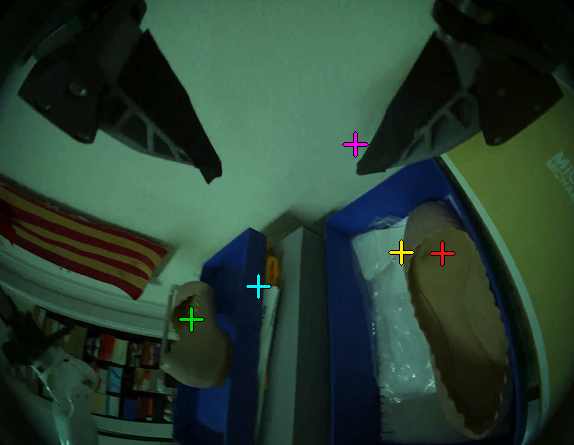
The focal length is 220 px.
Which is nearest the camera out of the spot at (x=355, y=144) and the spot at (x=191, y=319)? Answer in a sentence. For the spot at (x=355, y=144) versus the spot at (x=191, y=319), closer to the camera is the spot at (x=191, y=319).
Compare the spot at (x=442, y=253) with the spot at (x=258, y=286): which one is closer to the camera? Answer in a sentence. The spot at (x=442, y=253) and the spot at (x=258, y=286) differ in depth, and the closer of them is the spot at (x=442, y=253).
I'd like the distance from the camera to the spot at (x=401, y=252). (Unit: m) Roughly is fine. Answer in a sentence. The spot at (x=401, y=252) lies at roughly 0.28 metres from the camera.
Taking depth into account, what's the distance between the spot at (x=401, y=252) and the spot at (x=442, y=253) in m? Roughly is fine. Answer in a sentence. Taking depth into account, the spot at (x=401, y=252) and the spot at (x=442, y=253) are 0.07 metres apart.
